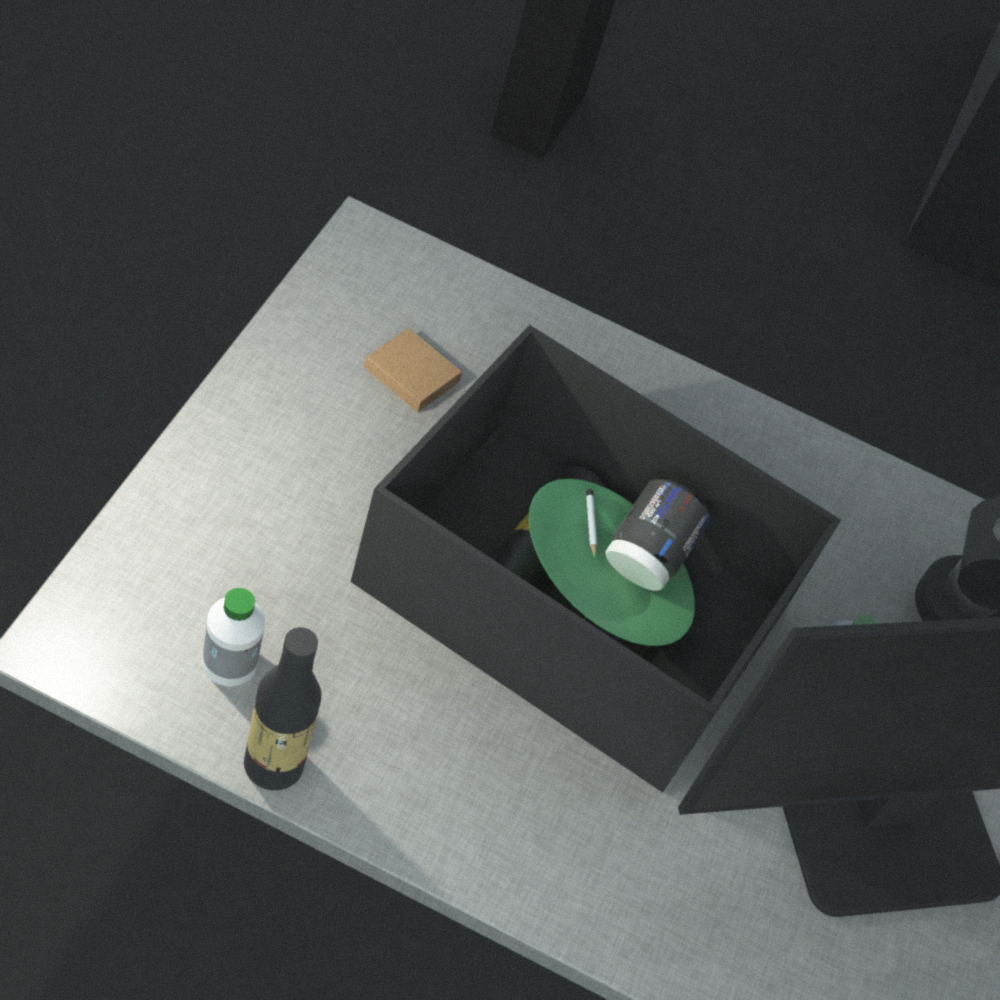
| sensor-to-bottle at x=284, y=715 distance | 160 cm |
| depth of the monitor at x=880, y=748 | 163 cm |
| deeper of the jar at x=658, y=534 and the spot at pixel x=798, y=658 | the jar at x=658, y=534 |
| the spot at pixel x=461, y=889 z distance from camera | 169 cm |
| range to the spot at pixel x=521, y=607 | 173 cm |
